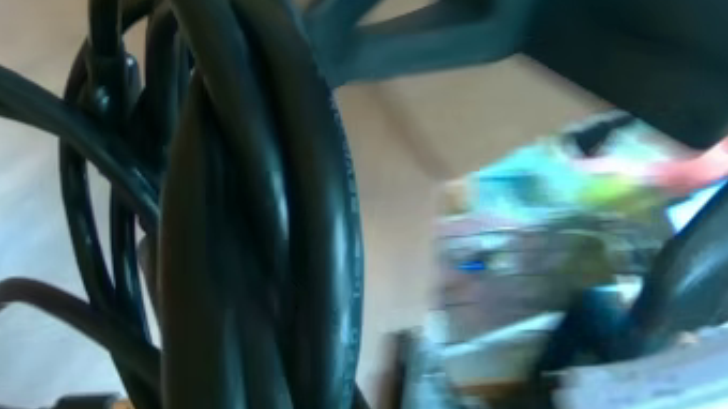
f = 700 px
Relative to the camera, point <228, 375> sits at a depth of 6.5 cm.
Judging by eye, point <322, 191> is 7.3 cm from the camera.
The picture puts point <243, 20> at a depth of 7.8 cm.
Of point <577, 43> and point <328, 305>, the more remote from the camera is point <577, 43>.
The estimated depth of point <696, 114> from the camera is 15.5 cm.
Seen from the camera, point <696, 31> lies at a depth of 15.1 cm.
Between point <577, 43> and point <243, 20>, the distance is 11.3 cm.
